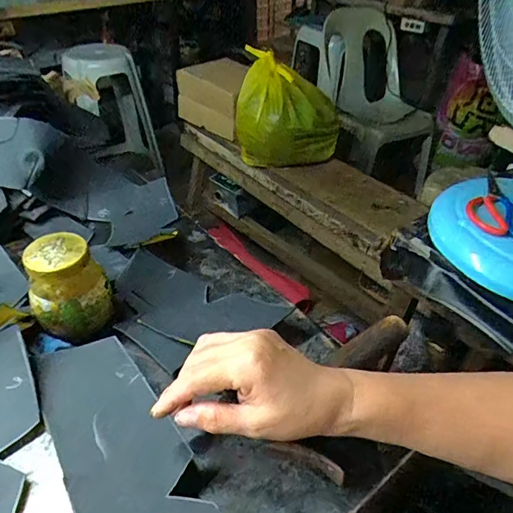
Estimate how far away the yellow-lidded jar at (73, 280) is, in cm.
41.1
